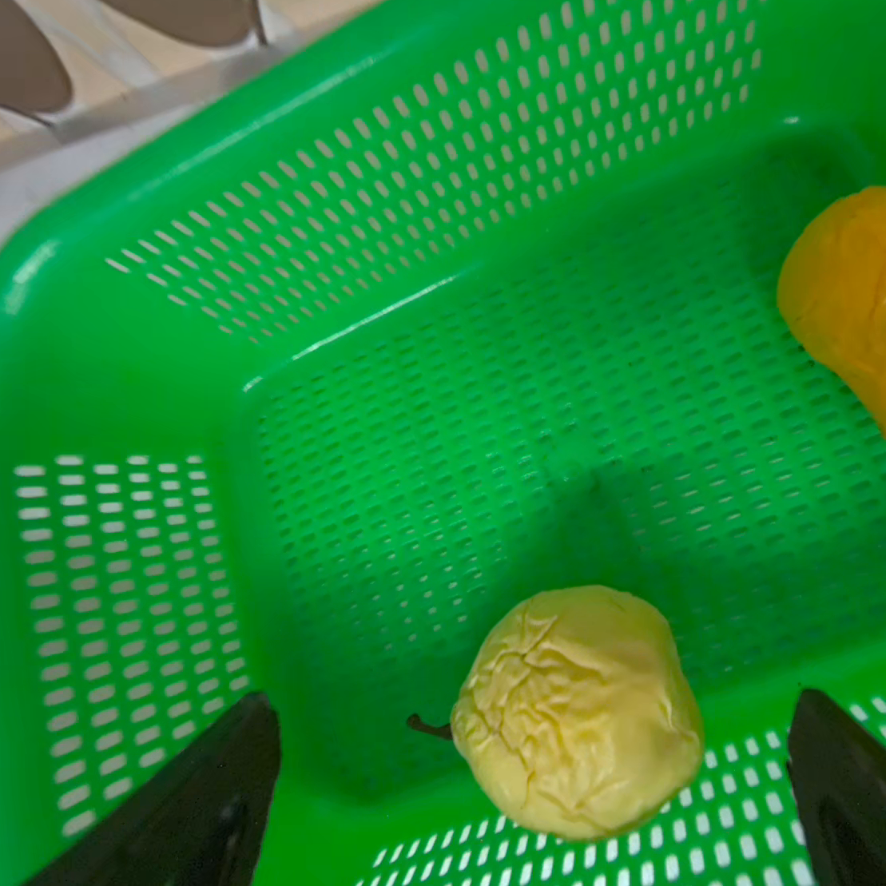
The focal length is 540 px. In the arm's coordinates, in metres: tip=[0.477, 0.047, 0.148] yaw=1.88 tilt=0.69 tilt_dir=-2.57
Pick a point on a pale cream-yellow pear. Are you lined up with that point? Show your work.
Pale cream-yellow pear: at (574, 713)
Going straight down, the gripper lands at: (573, 650)
Gap right in the picture ≈ 0.001 m
Gap up in the picture ≈ -0.015 m
Picture right, in the arm's axes = (cos(yaw), sin(yaw)) = (cos(1.88), sin(1.88)) = (-0.304, 0.953)
Picture up, in the arm's axes = (-sin(yaw), cos(yaw)) = (-0.953, -0.304)
Move = gap right × picture right + gap up × picture up = 0.001 × (-0.304, 0.953) + (-0.015) × (-0.953, -0.304) = (0.014, 0.006) m
Target = tip + move = (0.477, 0.047) + (0.014, 0.006) = (0.491, 0.053) m
Distance to move = √(0.014² + 0.006²) = 0.015 m
Lined up (within 0.02 m)? 0.015 < 0.02, so yes
